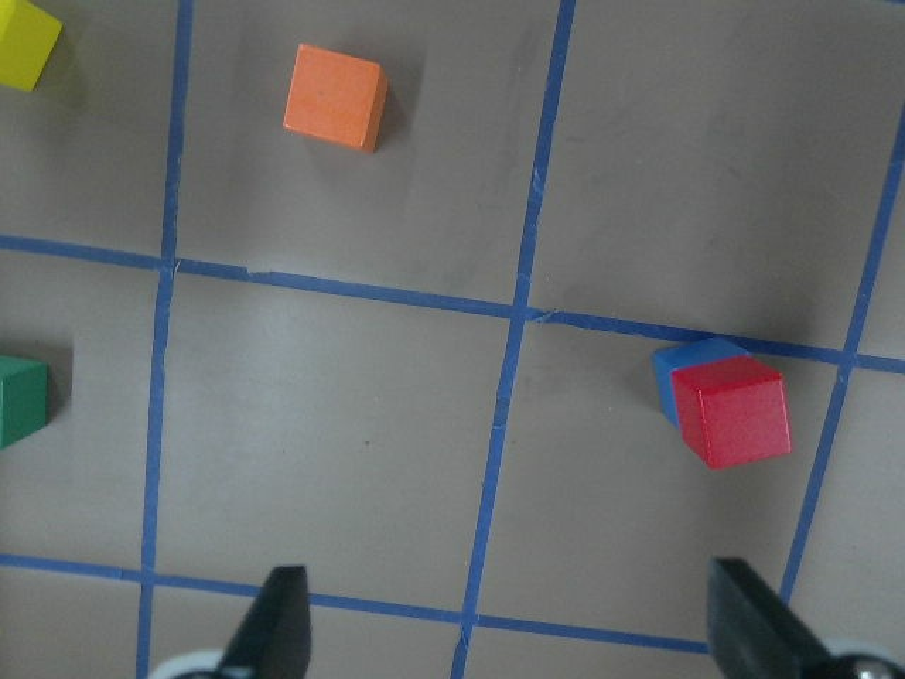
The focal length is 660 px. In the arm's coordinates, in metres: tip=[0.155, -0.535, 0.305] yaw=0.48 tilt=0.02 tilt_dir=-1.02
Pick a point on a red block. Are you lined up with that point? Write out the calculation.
Red block: at (730, 402)
Going straight down, the gripper lands at: (473, 365)
Gap right in the picture ~ 0.143 m
Gap up in the picture ~ -0.008 m
Picture right, in the arm's axes = (cos(yaw), sin(yaw)) = (cos(0.48), sin(0.48)) = (0.887, 0.462)
Picture up, in the arm's axes = (-sin(yaw), cos(yaw)) = (-0.462, 0.887)
Move = gap right * picture right + gap up * picture up = 0.143 * (0.887, 0.462) + (-0.008) * (-0.462, 0.887) = (0.131, 0.059) m
Goal = tip + move = (0.155, -0.535) + (0.131, 0.059) = (0.286, -0.476) m
Distance to move = sqrt(0.131**2 + 0.059**2) = 0.144 m
Lined up (within 0.02 m)? 0.144 >= 0.02, so no
